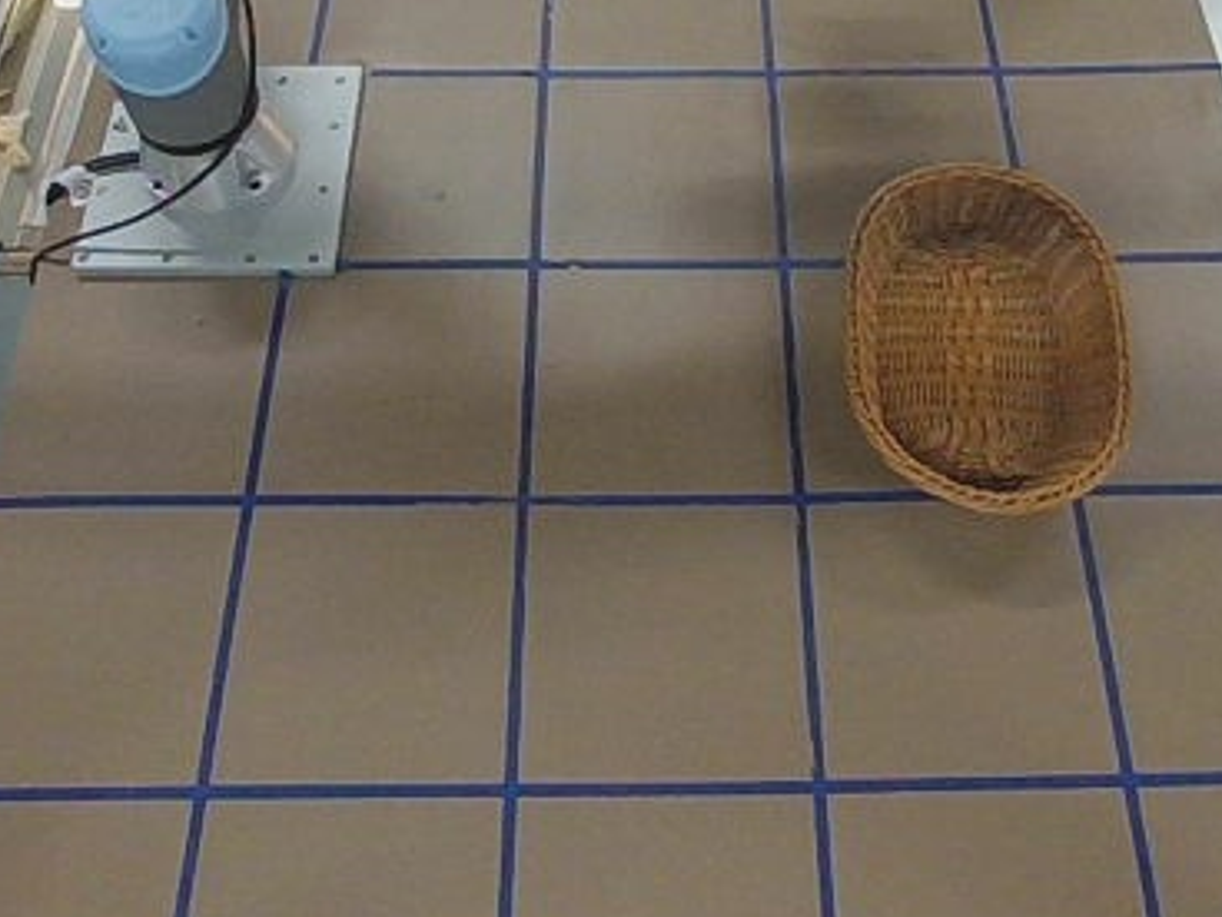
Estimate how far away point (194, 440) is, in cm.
109.0
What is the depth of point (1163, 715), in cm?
96.7
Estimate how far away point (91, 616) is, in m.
1.01
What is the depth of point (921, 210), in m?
1.17
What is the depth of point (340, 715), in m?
0.98
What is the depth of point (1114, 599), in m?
1.01
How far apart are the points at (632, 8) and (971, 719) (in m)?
0.81
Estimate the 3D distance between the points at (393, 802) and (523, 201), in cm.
56.7
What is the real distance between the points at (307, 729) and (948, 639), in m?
0.52
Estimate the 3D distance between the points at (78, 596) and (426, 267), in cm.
41.6
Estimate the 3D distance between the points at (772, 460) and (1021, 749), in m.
0.30
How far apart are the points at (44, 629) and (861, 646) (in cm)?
67.0
